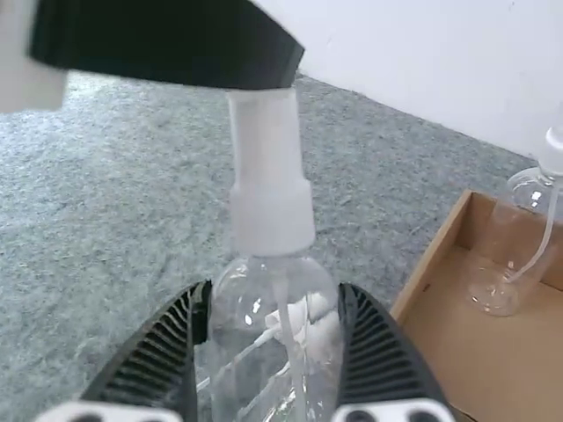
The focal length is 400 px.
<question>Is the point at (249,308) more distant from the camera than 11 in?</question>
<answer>No.</answer>
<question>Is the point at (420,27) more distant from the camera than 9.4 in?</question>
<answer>Yes.</answer>
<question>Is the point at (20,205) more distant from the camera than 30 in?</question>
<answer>No.</answer>
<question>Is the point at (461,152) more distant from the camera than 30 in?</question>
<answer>No.</answer>
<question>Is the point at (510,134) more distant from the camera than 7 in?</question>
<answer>Yes.</answer>
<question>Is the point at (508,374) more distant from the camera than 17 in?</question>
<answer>No.</answer>
